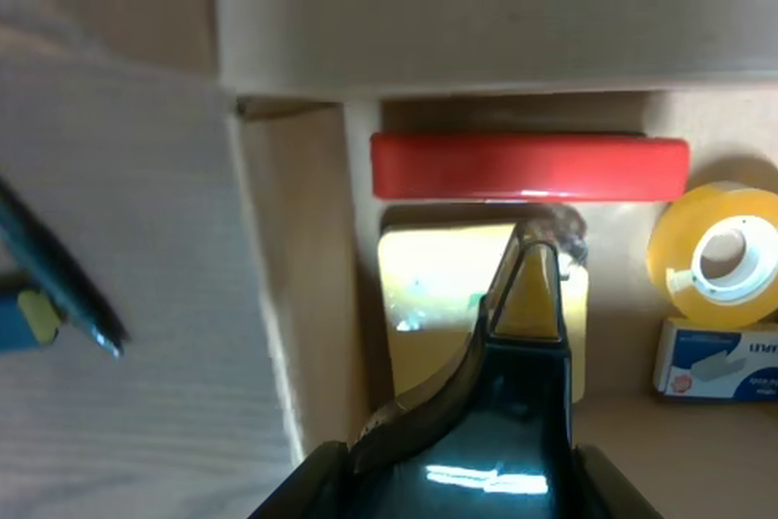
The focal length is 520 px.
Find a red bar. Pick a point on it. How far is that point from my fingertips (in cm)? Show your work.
Where the fingertips would meet: at (449, 471), depth ≈ 9.5 cm
Red bar: at (534, 168), depth ≈ 16.5 cm
Forward = object depth - fingertip depth = 16.5 - 9.5 = 7.0 cm
Right of the fingertips ≈ 2.6 cm
Down from the fingertips ≈ -7.2 cm
Total distance = sqrt(forward^2 + right^2 + down^2) = sqrt(7.0^2 + 2.6^2 + (-7.2)^2) = 10.4 cm
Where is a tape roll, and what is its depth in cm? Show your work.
Location: (726, 208)
Edges: (709, 326), (744, 186)
Size in pixels = sqrt((744 - 709)^2 + (326 - 186)^2) = 144 px
Physical size ≈ 5.6 cm
Distance from the camera = focal length * physical size / size in pixels = 520 * 5.6 / 144 = 20.2 cm
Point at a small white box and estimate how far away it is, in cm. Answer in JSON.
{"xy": [718, 364], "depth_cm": 21.5}
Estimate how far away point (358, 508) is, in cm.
8.1
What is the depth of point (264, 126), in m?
0.10
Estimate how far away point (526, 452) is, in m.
0.08
